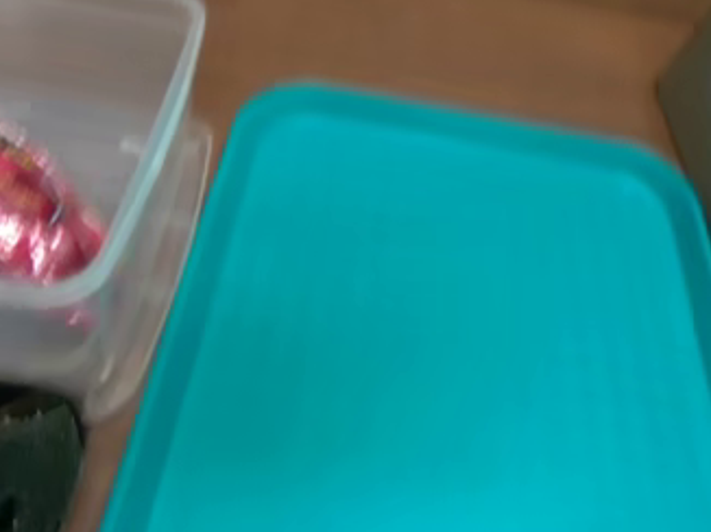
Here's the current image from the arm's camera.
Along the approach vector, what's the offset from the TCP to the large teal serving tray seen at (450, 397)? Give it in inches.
approximately 7.8 in
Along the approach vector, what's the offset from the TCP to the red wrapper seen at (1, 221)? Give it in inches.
approximately 8.4 in
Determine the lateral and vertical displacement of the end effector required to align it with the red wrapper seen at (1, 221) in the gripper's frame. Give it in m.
0.192 m to the left / 0.088 m down
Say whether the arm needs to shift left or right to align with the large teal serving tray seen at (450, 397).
right
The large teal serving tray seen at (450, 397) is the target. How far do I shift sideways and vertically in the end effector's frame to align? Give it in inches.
0.7 in to the right / 7.1 in down
